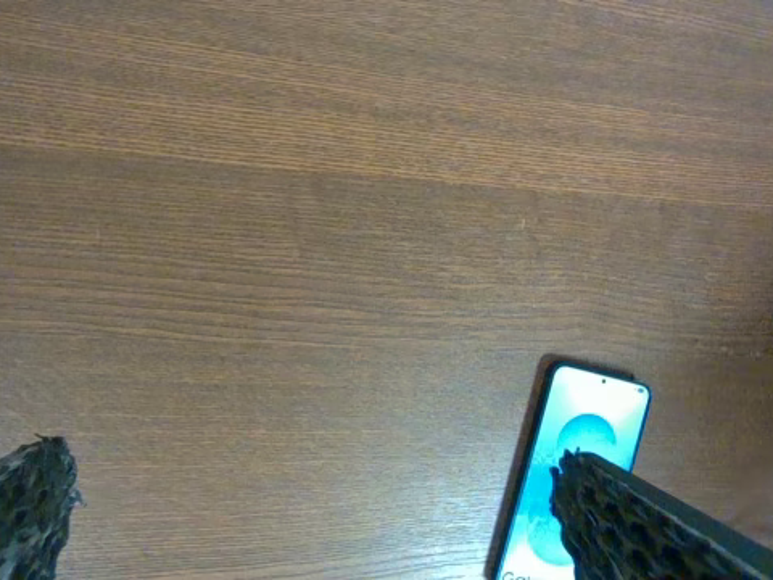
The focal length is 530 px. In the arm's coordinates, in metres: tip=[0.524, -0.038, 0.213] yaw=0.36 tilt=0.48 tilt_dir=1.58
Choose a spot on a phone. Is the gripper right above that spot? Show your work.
Phone: pixel (593, 401)
Going straight down, the gripper lands at: (256, 345)
Gap right in the picture ≈ 0.220 m
Gap up in the picture ≈ -0.037 m
Picture right, in the arm's axes = (cos(yaw), sin(yaw)) = (cos(0.36), sin(0.36)) = (0.936, 0.352)
Picture up, in the arm's axes = (-sin(yaw), cos(yaw)) = (-0.352, 0.936)
Move = gap right * picture right + gap up * picture up = 0.220 * (0.936, 0.352) + (-0.037) * (-0.352, 0.936) = (0.219, 0.043) m
Goal = tip + move = (0.524, -0.038) + (0.219, 0.043) = (0.743, 0.005) m
Distance to move = sqrt(0.219^2 + 0.043^2) = 0.223 m
Lined up (within 0.02 m)? 0.223 >= 0.02, so no
